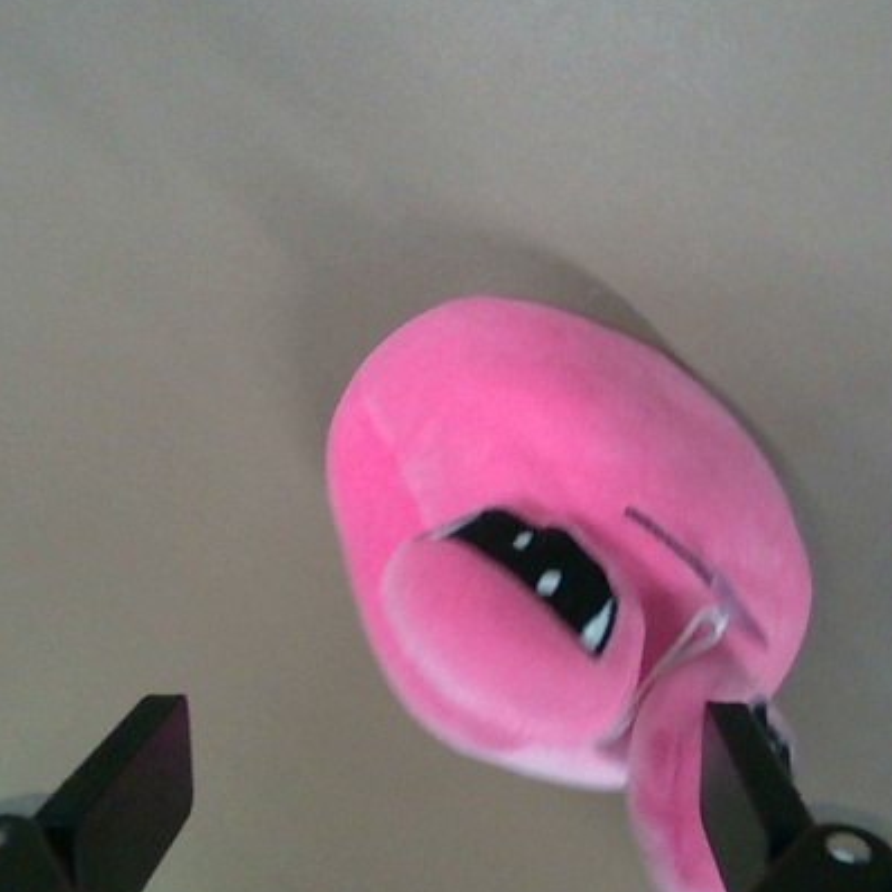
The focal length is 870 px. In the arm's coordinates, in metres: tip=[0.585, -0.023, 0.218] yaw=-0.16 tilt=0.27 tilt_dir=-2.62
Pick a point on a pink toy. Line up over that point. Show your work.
Pink toy: pixel (577, 561)
Going straight down, the gripper lands at: (467, 709)
Offset right in the picture ≈ 0.018 m
Offset up in the picture ≈ 0.021 m
Picture right, in the arm's axes = (cos(yaw), sin(yaw)) = (cos(-0.16), sin(-0.16)) = (0.987, -0.159)
Picture up, in the arm's axes = (-sin(yaw), cos(yaw)) = (0.159, 0.987)
Move = offset right * picture right + offset up * picture up = 0.018 * (0.987, -0.159) + 0.021 * (0.159, 0.987) = (0.021, 0.018) m
New position = tip + move = (0.585, -0.023) + (0.021, 0.018) = (0.606, -0.005) m
Length of the move = sqrt(0.021^2 + 0.018^2) = 0.028 m
Lined up already (within 0.02 m)? 0.028 >= 0.02, so no
